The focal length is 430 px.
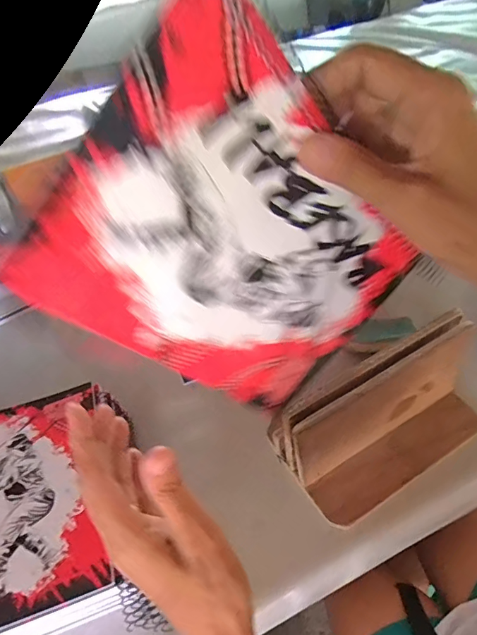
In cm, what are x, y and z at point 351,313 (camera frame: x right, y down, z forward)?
(7.5, -0.2, 28.3)

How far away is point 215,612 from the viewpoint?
0.22 metres

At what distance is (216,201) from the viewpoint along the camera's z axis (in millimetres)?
215

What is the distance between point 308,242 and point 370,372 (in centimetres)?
16.2

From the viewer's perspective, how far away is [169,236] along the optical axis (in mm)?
216

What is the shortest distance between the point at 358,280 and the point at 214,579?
7.67 inches

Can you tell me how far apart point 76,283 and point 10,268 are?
0.03 m

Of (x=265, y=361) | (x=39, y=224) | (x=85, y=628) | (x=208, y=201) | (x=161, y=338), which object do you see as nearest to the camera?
(x=39, y=224)

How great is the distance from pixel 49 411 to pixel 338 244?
0.32 m

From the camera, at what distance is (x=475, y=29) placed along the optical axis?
1128 mm

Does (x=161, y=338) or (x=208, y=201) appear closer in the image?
(x=208, y=201)

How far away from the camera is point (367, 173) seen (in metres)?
0.21

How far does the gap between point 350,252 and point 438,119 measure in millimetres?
85

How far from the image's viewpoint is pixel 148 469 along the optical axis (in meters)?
0.22

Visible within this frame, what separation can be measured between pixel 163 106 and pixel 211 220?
5.2cm

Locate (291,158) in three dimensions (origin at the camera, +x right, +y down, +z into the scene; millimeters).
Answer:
(27, -76, 220)

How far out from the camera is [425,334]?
1.232ft

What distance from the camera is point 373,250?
0.860 feet

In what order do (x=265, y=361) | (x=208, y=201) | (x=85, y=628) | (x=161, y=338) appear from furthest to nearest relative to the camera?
(x=85, y=628)
(x=265, y=361)
(x=161, y=338)
(x=208, y=201)

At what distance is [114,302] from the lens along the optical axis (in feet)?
0.72

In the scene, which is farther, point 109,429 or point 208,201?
point 109,429

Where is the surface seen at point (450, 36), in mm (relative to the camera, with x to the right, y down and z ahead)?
(548, -713, 1155)

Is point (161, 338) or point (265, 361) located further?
point (265, 361)
